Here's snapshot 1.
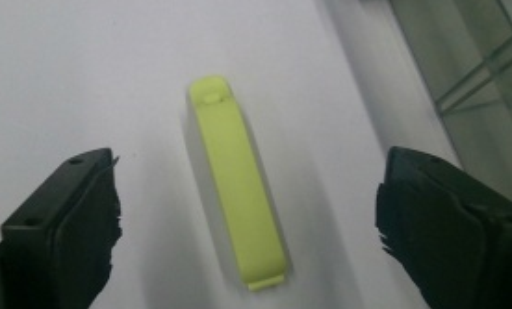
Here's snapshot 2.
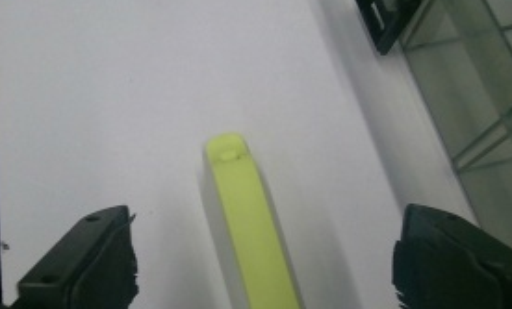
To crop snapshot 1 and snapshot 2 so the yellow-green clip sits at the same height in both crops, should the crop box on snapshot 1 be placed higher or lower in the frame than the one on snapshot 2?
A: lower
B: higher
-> B
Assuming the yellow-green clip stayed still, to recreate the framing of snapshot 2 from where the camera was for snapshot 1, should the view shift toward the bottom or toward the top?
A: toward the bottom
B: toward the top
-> B
